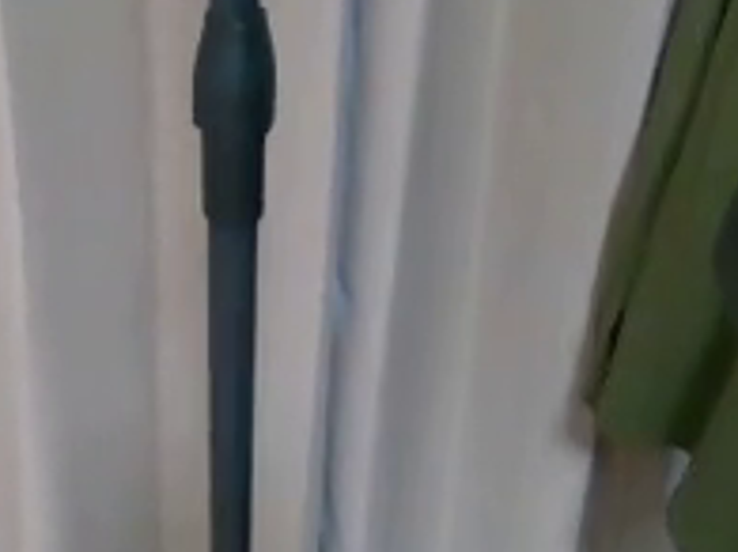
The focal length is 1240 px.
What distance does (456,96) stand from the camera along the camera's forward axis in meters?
0.755

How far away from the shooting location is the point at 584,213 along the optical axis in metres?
0.770

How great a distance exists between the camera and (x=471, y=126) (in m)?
0.769

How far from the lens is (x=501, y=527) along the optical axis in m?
0.963

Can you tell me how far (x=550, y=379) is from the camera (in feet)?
2.792

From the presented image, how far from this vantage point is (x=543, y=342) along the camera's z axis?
83.5 centimetres
